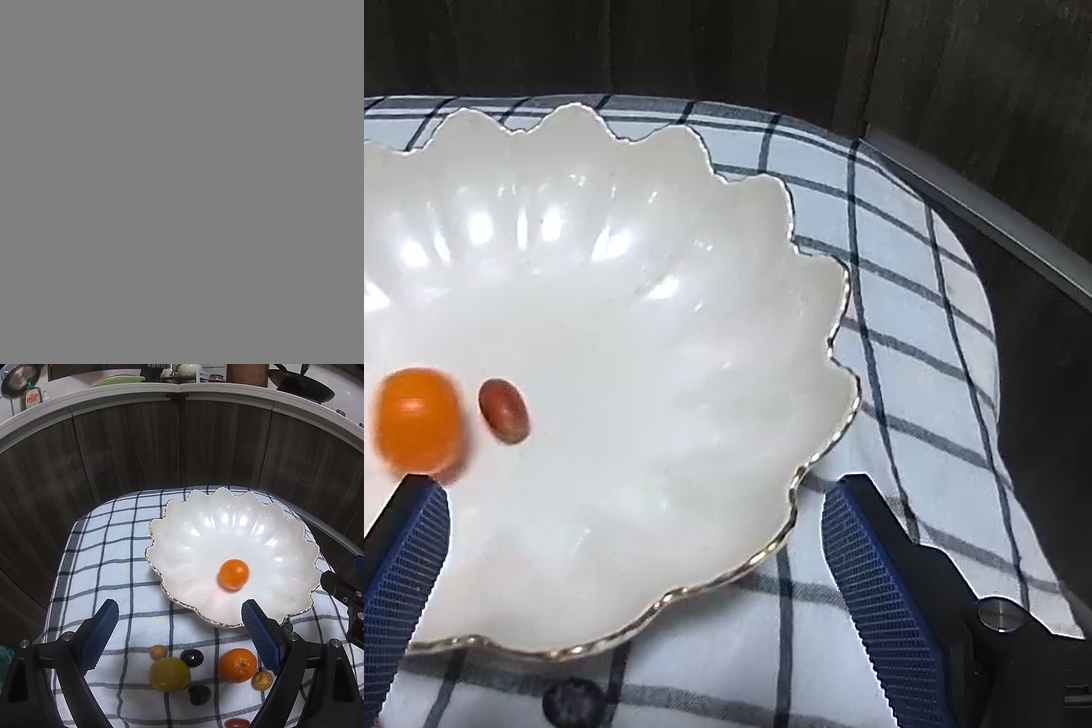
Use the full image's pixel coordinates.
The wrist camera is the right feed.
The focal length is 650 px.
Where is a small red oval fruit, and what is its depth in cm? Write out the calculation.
Pixel: (506, 410)
Edges: (490, 380), (518, 442)
Apparent size = √((518 − 490)² + (442 − 380)²) = 68 px
Physical size ≈ 2.9 cm
Depth = focal length × physical size ÷ apparent size = 650 × 2.9 ÷ 68 = 27.7 cm
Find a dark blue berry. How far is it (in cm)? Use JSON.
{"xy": [571, 705], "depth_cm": 19.0}
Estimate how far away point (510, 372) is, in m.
0.302
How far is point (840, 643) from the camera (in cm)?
21.3
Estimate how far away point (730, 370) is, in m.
0.287
